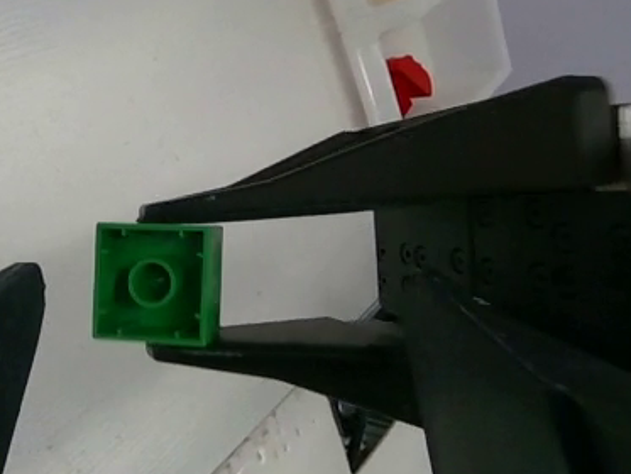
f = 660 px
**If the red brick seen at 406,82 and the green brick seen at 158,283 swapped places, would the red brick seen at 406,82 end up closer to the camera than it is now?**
Yes.

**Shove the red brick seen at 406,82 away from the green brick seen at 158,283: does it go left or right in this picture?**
Right.

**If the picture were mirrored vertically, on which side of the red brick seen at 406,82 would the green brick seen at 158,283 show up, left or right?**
Left.

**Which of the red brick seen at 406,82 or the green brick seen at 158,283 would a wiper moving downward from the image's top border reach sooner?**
The red brick.

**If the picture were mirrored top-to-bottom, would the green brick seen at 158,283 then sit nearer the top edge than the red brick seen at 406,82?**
Yes.

